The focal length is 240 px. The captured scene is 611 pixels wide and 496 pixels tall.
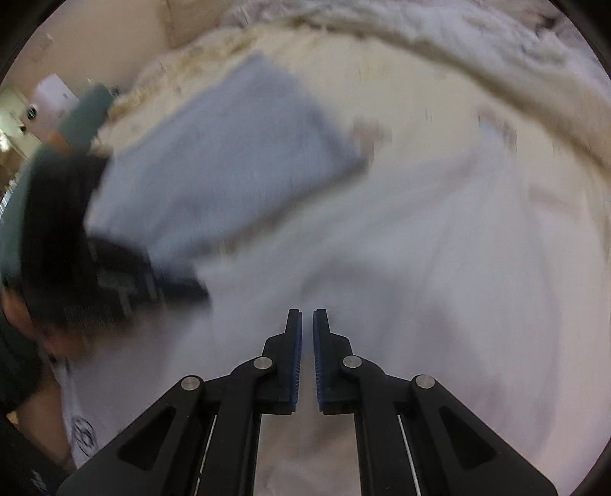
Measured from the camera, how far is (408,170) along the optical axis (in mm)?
151

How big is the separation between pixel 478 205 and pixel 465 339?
8.9 cm

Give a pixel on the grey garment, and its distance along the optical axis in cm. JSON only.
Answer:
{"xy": [213, 160], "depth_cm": 21.0}

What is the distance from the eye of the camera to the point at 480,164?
0.137m

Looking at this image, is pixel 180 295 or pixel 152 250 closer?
pixel 180 295

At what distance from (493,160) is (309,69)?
0.258 m

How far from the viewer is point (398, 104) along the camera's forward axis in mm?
185

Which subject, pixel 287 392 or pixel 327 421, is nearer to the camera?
pixel 287 392

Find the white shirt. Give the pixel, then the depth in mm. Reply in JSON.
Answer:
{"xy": [420, 267], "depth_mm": 125}

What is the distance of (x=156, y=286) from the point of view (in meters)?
0.118

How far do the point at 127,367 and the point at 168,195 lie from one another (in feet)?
0.584

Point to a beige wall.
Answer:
(96, 50)

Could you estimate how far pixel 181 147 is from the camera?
24.6 centimetres

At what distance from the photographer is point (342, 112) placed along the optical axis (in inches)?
7.47

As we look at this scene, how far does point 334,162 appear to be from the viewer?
0.167 m

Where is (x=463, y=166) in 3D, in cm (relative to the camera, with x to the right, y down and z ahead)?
(11.7, -6.8, 14.0)

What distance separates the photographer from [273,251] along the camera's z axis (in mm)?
154

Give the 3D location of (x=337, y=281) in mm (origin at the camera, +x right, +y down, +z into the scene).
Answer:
(17, 14, 134)

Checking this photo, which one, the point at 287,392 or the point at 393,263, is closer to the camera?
the point at 287,392

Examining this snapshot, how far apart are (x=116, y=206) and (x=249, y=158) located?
230mm
